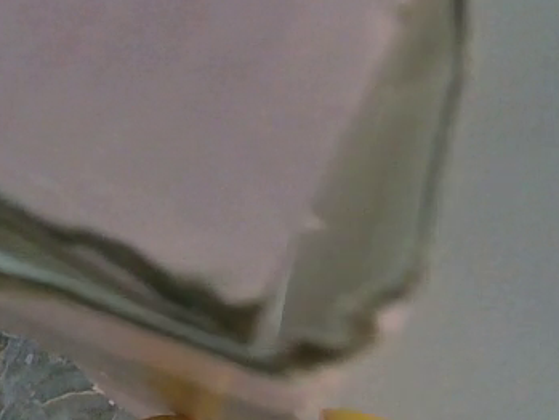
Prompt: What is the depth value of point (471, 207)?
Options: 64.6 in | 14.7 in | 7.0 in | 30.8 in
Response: 7.0 in

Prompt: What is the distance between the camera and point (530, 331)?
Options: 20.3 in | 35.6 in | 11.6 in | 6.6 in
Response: 6.6 in

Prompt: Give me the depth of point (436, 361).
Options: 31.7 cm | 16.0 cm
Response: 16.0 cm

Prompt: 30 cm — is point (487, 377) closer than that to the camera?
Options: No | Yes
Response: Yes

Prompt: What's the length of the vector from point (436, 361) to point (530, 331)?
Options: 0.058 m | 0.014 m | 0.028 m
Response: 0.028 m

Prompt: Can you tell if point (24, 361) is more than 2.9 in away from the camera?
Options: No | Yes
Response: Yes

